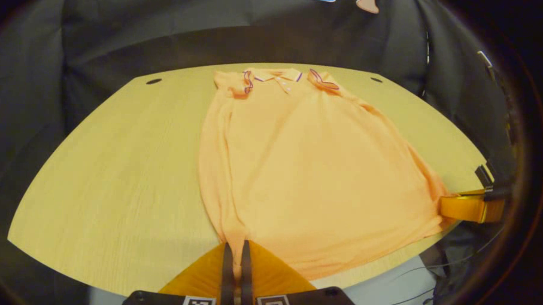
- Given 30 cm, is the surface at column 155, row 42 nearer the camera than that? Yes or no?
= No.
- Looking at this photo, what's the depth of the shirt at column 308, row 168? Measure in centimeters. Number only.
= 23.2
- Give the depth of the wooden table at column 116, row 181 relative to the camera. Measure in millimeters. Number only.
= 185
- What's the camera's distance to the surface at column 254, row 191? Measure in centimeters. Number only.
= 19.9
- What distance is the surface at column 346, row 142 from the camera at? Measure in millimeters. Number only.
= 286
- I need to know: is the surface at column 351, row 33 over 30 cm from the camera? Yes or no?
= Yes.
